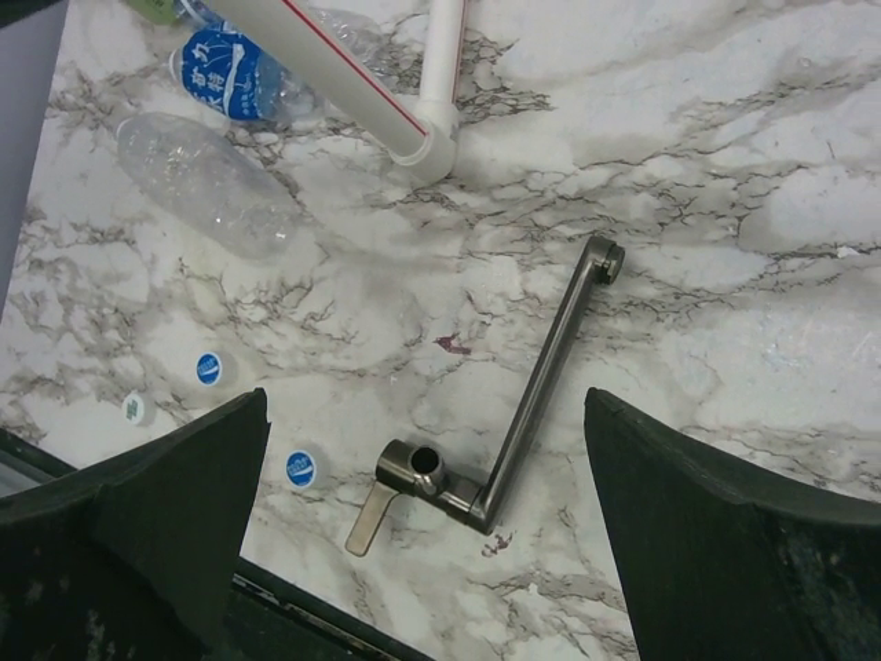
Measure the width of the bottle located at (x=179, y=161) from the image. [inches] Looks like 3.2 in.
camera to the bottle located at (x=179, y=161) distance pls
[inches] Roughly 18.5 in.
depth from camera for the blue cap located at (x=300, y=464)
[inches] Approximately 15.6 in.
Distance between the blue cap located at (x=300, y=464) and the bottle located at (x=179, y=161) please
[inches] They're about 11.4 in apart.
